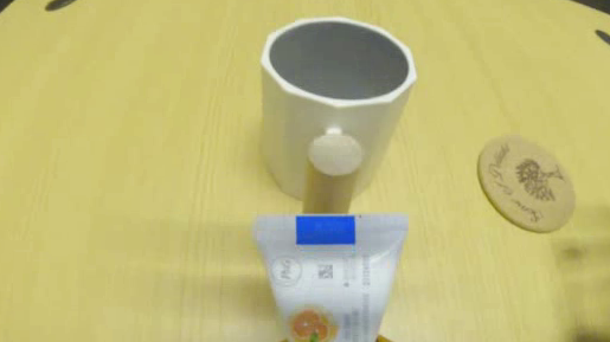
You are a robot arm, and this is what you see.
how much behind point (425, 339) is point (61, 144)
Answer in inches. 3.0 inches.
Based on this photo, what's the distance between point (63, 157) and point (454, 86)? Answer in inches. 14.1 inches.
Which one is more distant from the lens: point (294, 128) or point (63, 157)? Point (63, 157).
